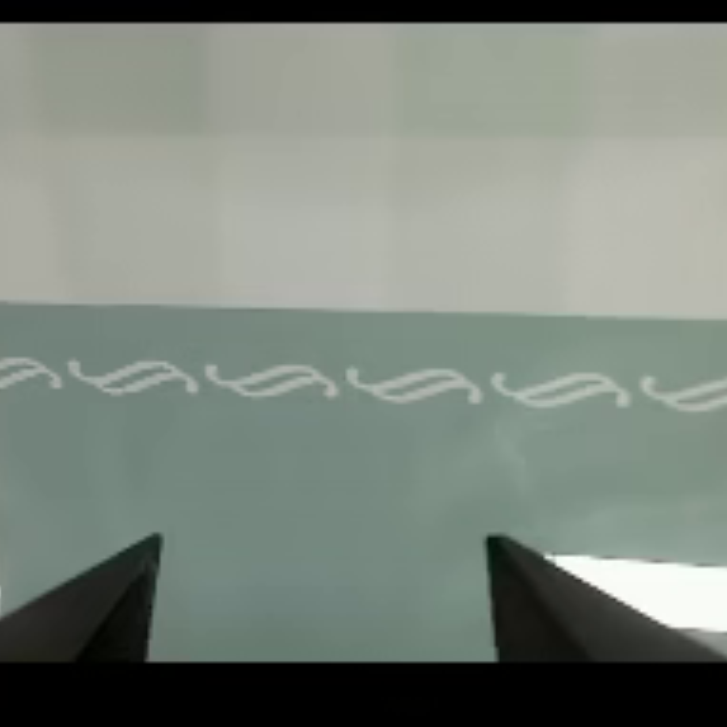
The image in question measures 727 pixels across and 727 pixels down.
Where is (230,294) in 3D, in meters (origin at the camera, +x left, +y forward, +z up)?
(0.034, 0.219, 0.017)

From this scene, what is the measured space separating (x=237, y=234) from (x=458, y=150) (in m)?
0.06

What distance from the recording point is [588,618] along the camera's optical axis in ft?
0.49

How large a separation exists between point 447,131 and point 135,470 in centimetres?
12.4

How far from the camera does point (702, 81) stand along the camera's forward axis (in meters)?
0.19

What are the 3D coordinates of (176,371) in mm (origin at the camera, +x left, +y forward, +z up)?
(49, 228, -2)

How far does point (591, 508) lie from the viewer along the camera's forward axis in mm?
240

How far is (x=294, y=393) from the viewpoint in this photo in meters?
0.23

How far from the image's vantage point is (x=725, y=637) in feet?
0.84

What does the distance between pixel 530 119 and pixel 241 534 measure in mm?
136

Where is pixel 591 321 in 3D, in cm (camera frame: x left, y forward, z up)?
(-5.6, 21.8, 1.0)

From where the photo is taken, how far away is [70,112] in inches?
7.94

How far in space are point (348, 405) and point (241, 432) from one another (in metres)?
0.03

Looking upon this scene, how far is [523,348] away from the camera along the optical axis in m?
0.22

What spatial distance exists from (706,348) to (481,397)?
0.06 m

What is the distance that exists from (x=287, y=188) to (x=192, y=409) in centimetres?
6.6

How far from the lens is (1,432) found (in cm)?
23.8

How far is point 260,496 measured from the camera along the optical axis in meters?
0.24
